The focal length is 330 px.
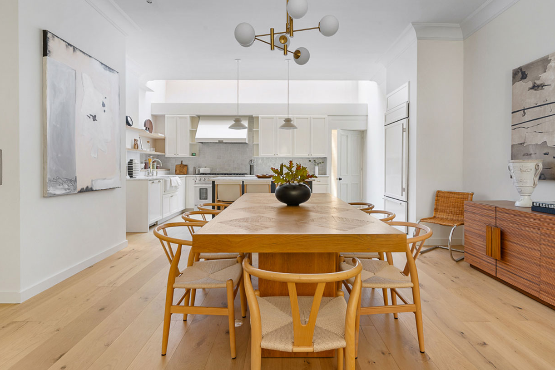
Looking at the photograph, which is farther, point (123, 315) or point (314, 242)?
point (123, 315)

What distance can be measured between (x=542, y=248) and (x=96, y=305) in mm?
3463

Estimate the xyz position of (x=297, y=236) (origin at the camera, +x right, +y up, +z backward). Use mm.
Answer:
(92, -230, -1487)

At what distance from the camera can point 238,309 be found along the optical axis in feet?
8.28

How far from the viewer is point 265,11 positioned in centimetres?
396

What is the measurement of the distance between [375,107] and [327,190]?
2285 mm

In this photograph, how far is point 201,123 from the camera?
26.3ft

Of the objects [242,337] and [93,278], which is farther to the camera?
[93,278]

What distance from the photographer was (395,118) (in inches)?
203

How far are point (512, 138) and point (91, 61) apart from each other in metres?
4.46

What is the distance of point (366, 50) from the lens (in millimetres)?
5188

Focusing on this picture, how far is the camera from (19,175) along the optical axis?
8.36 feet

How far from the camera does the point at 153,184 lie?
565cm

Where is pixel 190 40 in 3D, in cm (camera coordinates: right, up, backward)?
(-132, 219, -485)

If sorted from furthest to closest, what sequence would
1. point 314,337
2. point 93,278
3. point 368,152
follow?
point 368,152 → point 93,278 → point 314,337

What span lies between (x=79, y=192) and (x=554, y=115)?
4.48 metres

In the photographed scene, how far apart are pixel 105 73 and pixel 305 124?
5077 mm

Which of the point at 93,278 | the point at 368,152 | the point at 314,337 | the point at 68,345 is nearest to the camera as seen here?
the point at 314,337

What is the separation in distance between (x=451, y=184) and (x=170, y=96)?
684 cm

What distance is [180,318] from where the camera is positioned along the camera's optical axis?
237 cm

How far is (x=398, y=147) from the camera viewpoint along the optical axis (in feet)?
16.4

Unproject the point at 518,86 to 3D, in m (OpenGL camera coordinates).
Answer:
(2.45, 1.00, -3.25)
